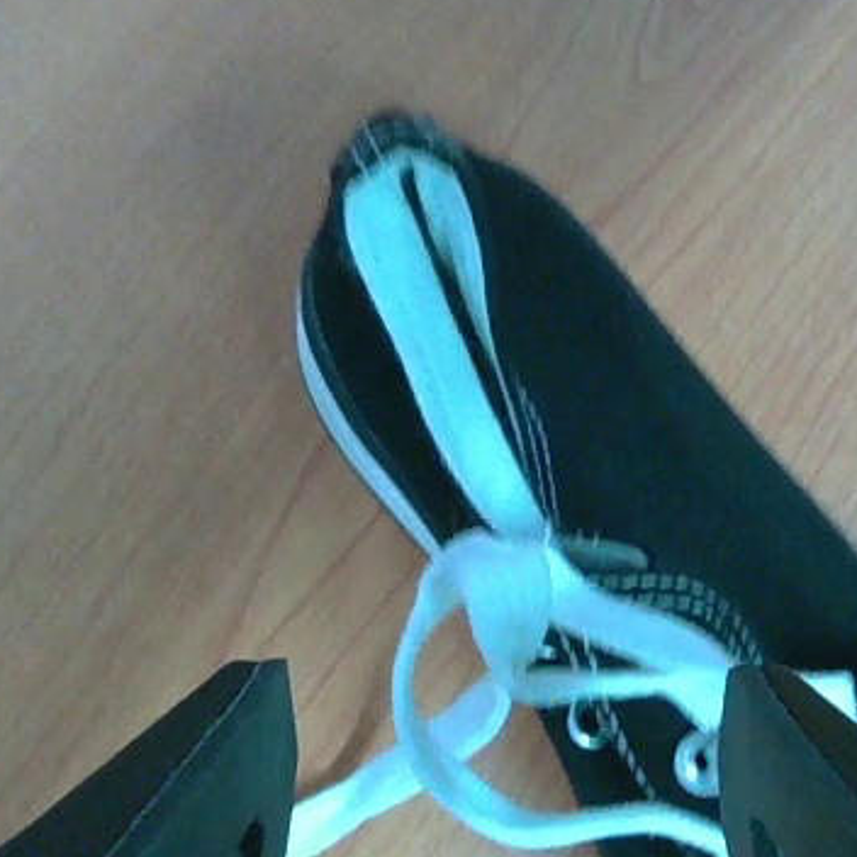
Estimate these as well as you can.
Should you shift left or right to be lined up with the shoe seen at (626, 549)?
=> Right
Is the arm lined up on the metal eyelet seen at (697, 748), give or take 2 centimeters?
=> No
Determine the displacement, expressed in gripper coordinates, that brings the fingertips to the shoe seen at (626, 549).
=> Right by 2.0 centimeters, down by 2.2 centimeters, forward by 6.1 centimeters
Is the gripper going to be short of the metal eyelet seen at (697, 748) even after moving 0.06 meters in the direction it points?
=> No
